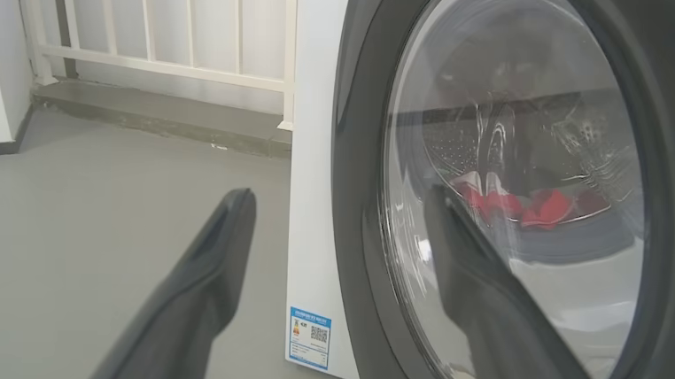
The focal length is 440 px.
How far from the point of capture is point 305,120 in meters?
0.516

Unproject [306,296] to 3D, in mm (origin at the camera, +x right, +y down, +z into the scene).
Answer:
(-43, 154, 650)

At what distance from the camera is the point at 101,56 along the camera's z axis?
1662mm

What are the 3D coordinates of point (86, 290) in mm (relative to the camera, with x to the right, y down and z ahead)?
(-497, 200, 883)

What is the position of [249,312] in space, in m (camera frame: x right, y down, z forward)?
(-0.158, 0.221, 0.816)

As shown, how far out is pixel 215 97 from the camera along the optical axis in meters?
1.682

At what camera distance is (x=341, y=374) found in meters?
0.698

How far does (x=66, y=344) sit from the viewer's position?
0.764 meters

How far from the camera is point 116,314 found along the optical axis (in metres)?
0.822

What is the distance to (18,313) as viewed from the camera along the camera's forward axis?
2.698ft

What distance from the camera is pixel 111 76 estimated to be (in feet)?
5.824

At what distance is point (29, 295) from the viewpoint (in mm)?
863
